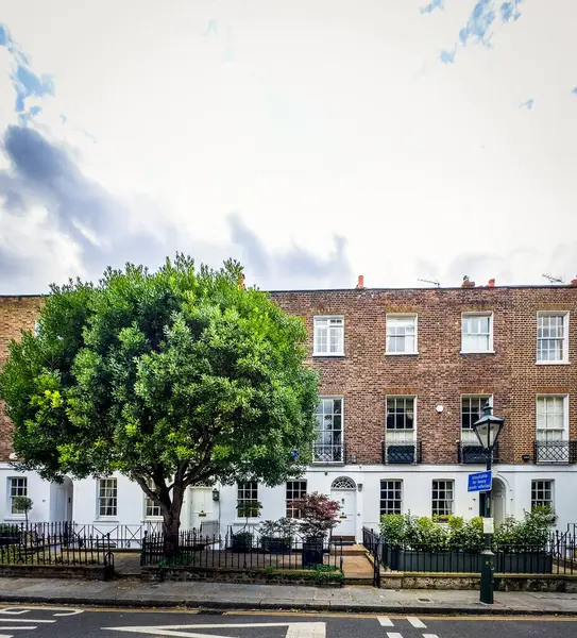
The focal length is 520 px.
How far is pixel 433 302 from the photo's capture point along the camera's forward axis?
2214 cm

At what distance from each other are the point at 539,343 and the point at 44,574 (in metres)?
19.7

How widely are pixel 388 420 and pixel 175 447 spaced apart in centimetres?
1137

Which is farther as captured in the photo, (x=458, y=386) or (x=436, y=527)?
(x=458, y=386)

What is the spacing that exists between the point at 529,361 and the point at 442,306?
13.6 feet

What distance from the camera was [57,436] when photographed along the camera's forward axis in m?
14.0

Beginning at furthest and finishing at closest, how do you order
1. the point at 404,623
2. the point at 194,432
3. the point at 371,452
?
the point at 371,452, the point at 194,432, the point at 404,623

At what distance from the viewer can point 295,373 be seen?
53.5 ft

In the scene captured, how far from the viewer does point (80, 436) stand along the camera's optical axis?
13.7 metres

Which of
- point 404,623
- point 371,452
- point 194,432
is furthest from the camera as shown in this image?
point 371,452

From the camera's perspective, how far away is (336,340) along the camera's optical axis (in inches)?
883

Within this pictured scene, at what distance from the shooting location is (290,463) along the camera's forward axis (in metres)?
16.9

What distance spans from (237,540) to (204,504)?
281 centimetres

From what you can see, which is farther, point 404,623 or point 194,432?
point 194,432

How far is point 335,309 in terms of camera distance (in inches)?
880

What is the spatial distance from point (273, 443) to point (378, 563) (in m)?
4.50

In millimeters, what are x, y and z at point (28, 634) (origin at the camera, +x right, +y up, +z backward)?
(-5129, -6207, -10328)

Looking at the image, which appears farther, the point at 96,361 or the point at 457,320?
the point at 457,320

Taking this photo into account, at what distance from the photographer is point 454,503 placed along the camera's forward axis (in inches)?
826

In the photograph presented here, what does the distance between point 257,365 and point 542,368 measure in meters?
14.0

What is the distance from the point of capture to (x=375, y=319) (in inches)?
874

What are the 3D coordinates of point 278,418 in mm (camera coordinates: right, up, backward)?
(-247, -2570, -13562)

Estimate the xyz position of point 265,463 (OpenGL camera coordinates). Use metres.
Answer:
(-0.67, -4.13, -15.03)
